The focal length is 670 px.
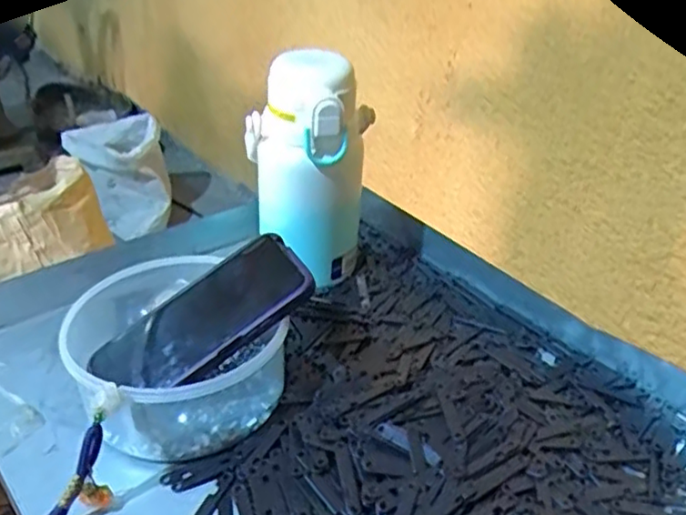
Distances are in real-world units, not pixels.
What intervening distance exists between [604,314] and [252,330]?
1110 mm

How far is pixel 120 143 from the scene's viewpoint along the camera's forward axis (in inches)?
94.52

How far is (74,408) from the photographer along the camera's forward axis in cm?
47.6

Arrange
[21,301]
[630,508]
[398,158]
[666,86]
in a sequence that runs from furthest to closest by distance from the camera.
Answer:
[398,158] → [666,86] → [21,301] → [630,508]

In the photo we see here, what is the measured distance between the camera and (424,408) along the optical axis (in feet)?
1.484

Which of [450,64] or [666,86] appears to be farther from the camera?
[450,64]

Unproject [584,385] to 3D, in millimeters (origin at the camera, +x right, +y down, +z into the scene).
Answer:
(183, 97, 506)

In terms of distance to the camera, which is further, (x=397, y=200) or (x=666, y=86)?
(x=397, y=200)

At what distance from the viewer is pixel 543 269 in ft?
4.923

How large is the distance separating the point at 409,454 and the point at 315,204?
231 mm

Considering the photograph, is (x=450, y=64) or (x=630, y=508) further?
(x=450, y=64)

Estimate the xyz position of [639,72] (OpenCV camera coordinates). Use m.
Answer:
(0.519, -0.325, 1.175)

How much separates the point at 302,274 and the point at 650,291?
103.9 cm

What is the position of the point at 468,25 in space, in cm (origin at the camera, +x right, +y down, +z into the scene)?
(27.0, -50.1, 144.4)

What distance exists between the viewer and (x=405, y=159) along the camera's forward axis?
68.00 inches

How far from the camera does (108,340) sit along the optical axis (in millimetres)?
495

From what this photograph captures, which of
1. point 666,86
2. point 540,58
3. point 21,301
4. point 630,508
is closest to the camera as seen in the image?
point 630,508

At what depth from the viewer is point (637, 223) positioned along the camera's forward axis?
4.122 feet

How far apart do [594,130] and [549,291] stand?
15.06 inches

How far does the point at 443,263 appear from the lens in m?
0.635

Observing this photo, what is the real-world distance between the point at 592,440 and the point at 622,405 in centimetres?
5.6

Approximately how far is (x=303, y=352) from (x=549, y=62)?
983mm

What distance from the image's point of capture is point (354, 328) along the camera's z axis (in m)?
0.557
